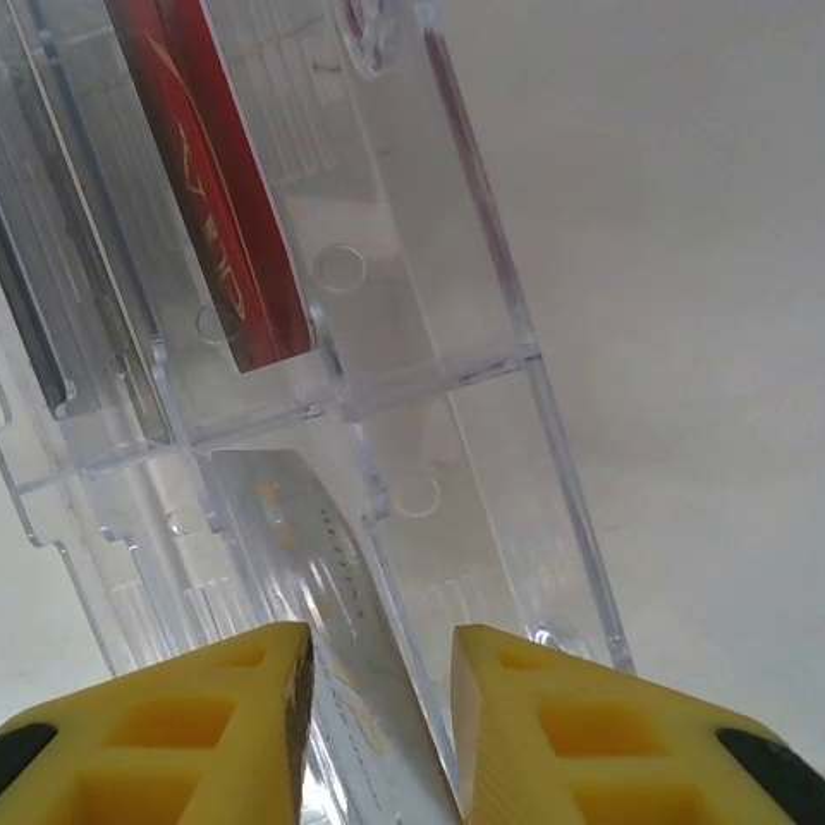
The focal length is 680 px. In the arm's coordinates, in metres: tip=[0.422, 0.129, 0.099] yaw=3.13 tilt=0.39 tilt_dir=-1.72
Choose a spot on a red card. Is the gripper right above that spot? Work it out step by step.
Red card: pixel (212, 189)
Going straight down, the gripper lands at: (382, 654)
Gap right in the image ≈ -0.026 m
Gap up in the image ≈ 0.067 m
Image right, in the arm's axes = (cos(yaw), sin(yaw)) = (cos(3.13), sin(3.13)) = (-1.000, 0.012)
Image up, in the arm's axes = (-sin(yaw), cos(yaw)) = (-0.012, -1.000)
Move = gap right * image right + gap up * image up = -0.026 * (-1.000, 0.012) + 0.067 * (-0.012, -1.000) = (0.025, -0.067) m
Target = tip + move = (0.422, 0.129) + (0.025, -0.067) = (0.447, 0.062) m
Distance to move = sqrt(0.025^2 + (-0.067)^2) = 0.072 m
Lined up (within 0.02 m)? 0.072 >= 0.02, so no
